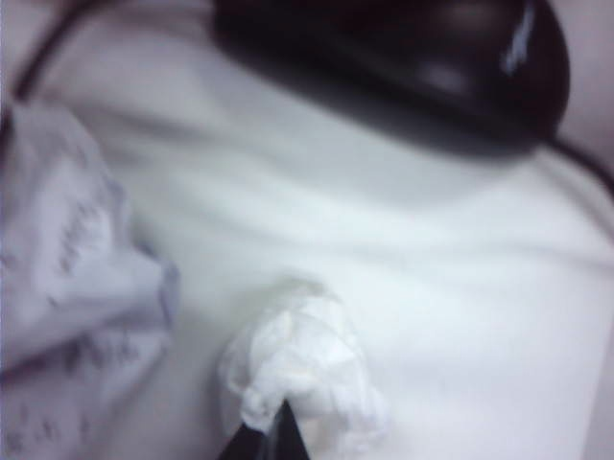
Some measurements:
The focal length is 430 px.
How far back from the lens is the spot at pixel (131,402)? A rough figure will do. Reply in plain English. 0.12 metres from the camera.
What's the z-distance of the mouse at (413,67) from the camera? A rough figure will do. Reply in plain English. 0.11 metres or so.
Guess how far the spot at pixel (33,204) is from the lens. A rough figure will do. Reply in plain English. 0.09 metres, roughly.
